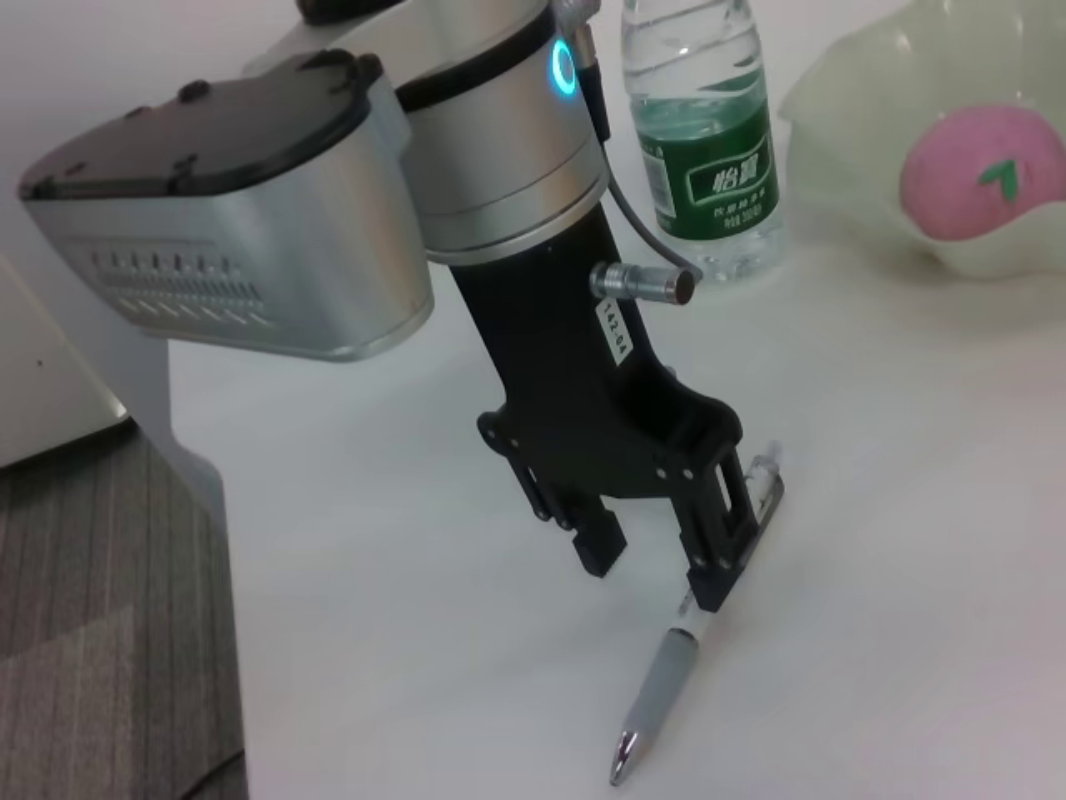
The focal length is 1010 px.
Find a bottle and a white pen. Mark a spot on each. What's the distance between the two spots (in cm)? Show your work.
Bottle: at (690, 50), depth ≈ 41.7 cm
White pen: at (678, 650), depth ≈ 34.0 cm
Gap in the image plane ≈ 22.8 cm
Depth gap = 41.7 - 34.0 = 7.7 cm
Straight-line distance = √(gap in the image plane² + depth gap²) = √(22.8² + 7.7²) = 24.1 cm
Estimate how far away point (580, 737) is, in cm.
33.4
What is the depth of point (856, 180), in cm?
47.8
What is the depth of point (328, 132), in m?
0.14
